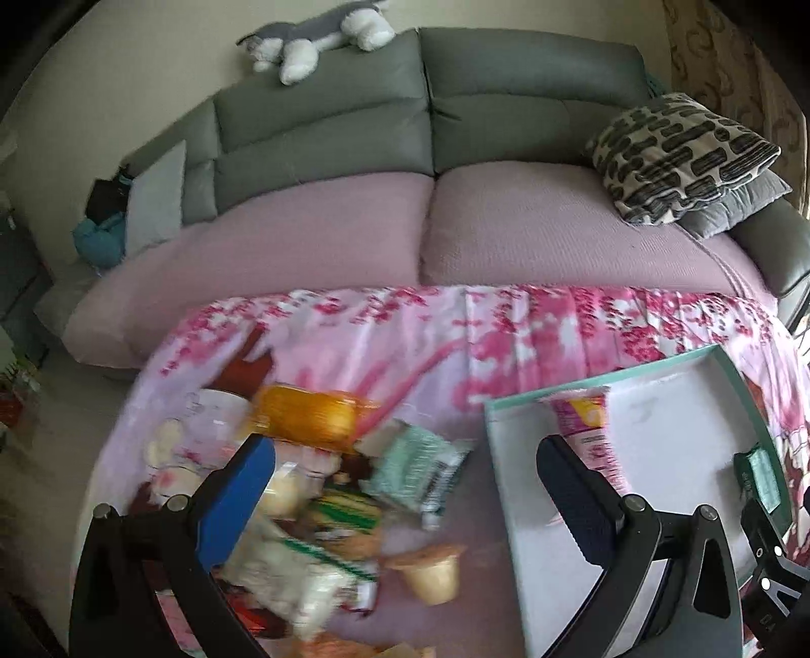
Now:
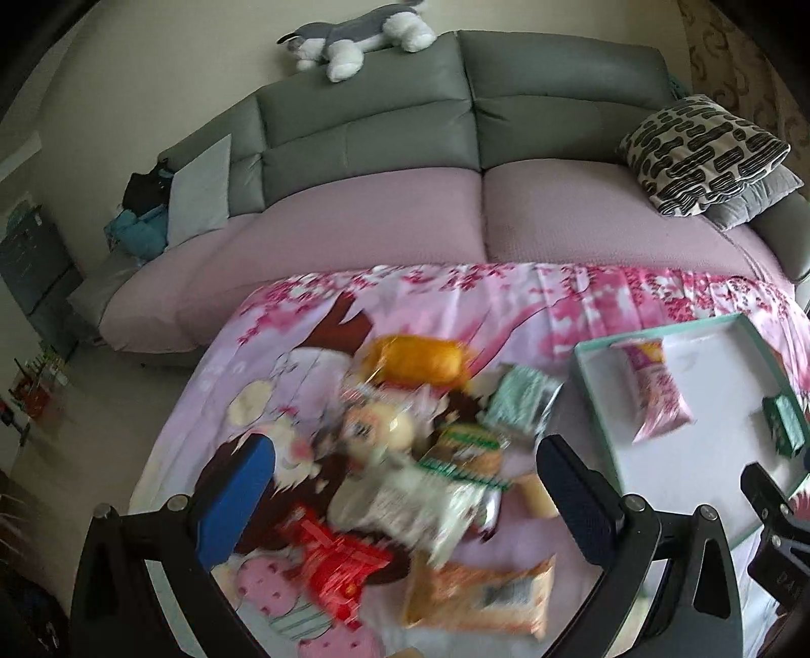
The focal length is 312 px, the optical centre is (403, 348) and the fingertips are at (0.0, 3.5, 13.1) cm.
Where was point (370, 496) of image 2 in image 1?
[243, 561]
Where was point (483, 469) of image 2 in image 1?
[350, 552]
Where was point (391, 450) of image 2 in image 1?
[264, 516]
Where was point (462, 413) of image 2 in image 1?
[354, 476]
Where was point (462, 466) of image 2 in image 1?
[326, 549]
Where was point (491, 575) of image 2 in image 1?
[364, 653]
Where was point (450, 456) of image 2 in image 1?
[313, 537]
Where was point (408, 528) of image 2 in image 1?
[276, 599]
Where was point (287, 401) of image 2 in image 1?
[192, 445]
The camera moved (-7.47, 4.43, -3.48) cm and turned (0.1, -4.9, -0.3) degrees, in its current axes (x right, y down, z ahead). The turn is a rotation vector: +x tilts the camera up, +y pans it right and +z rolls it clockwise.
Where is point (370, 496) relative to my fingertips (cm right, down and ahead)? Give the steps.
In image 1: (243, 561)
Lens distortion: too large to triangulate
Depth ≈ 19.9 cm
Right of the camera ≈ -2.3 cm
Down from the camera ≈ 10.3 cm
From the fingertips = (right, down, depth) - fingertips = (-2.3, 10.3, 19.9) - (0.0, 3.5, 13.1) = (-2.3, 6.8, 6.8) cm
Would the fingertips close on that exact spot? no
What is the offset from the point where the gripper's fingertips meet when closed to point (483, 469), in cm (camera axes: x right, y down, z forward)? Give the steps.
In image 1: (350, 552)
Lens distortion: too large to triangulate
Depth ≈ 20.0 cm
Right of the camera ≈ 5.5 cm
Down from the camera ≈ 8.4 cm
From the fingertips = (right, down, depth) - fingertips = (5.5, 8.4, 20.0) - (0.0, 3.5, 13.1) = (5.5, 4.9, 6.9) cm
Would the fingertips close on that exact spot? no
